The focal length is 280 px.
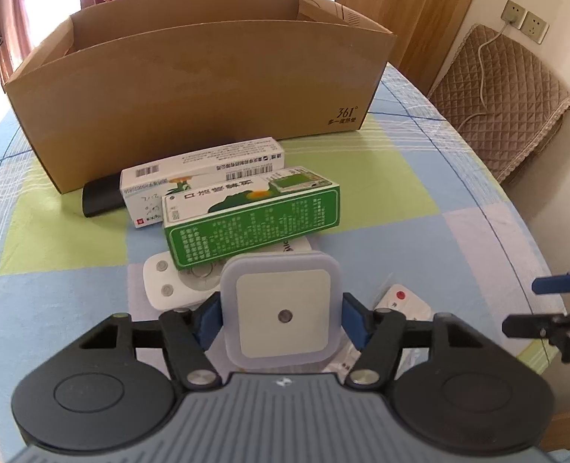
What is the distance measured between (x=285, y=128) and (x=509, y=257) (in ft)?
0.967

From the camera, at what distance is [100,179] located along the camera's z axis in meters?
0.209

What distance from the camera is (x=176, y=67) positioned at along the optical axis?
0.532ft

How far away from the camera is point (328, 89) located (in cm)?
24.0

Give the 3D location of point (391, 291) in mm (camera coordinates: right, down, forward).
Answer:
(80, 45, 195)

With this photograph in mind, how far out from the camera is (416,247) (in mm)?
232

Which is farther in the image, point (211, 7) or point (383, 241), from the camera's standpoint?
point (211, 7)

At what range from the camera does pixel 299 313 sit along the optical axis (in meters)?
0.123

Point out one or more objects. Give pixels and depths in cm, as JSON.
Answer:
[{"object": "quilted brown chair cover", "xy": [502, 101], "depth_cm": 55.1}, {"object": "open cardboard box", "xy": [200, 86], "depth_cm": 18.6}, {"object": "white carton", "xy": [200, 171], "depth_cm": 19.0}, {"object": "black bar", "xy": [99, 199], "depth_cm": 19.8}, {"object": "round-ended white remote", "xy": [174, 287], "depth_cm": 16.5}, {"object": "green carton", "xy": [252, 220], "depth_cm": 16.6}]

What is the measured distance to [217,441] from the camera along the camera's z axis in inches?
1.58

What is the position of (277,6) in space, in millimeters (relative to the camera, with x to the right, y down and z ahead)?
(-11, -333, 312)

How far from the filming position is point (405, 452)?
0.117 feet

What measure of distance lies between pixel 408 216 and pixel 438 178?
9.3 cm

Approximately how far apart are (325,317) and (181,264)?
0.088 m

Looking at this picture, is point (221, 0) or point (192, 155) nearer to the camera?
point (192, 155)

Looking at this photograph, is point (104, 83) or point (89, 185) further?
point (89, 185)

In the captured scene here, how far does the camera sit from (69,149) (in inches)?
6.67

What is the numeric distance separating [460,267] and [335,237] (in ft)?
0.428
